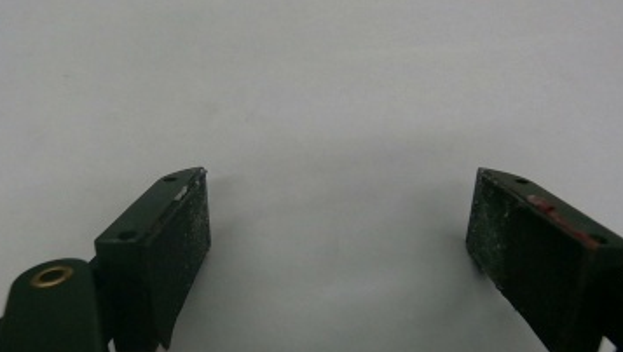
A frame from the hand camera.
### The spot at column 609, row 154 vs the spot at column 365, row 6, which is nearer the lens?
The spot at column 609, row 154

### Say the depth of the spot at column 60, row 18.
17.5 centimeters

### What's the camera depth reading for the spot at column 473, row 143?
15.8 centimeters

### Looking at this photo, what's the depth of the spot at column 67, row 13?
17.6 centimeters

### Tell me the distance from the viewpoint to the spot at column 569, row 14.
18.8 centimeters

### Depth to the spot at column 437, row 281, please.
13.4 centimeters

